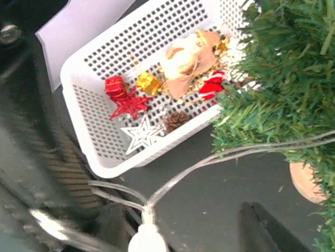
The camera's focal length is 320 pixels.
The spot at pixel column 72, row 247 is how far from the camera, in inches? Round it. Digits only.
3
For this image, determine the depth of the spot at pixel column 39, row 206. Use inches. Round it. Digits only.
3
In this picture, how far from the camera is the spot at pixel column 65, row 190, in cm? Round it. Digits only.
7
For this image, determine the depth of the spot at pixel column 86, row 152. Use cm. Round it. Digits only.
50
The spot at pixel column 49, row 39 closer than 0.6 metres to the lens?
no
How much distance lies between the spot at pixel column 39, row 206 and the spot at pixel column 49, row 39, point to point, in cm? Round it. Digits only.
72
